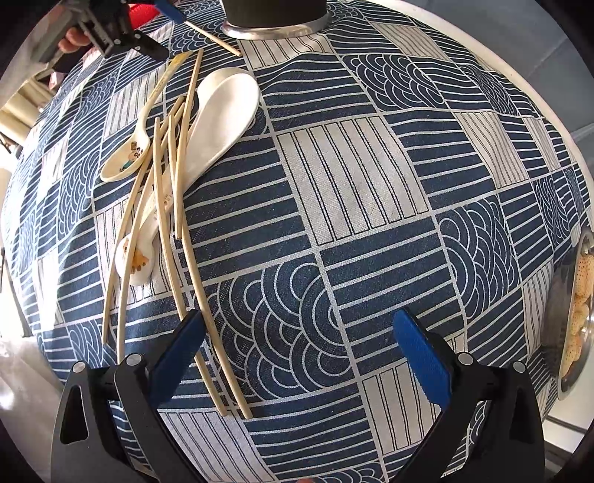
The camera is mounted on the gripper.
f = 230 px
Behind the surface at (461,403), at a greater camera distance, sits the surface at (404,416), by 58 millimeters.
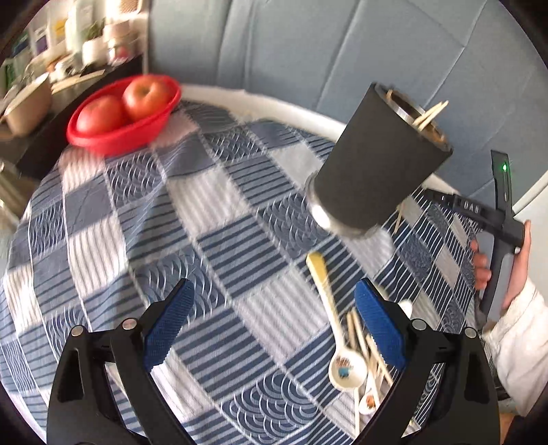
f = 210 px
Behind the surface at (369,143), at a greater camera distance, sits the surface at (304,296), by 35 millimeters.
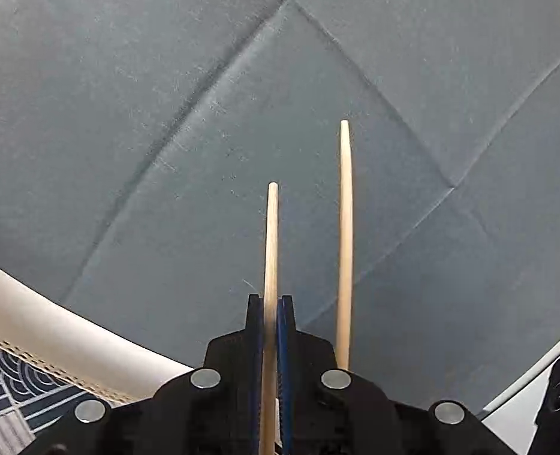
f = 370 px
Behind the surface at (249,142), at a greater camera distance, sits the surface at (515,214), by 94 millimeters.
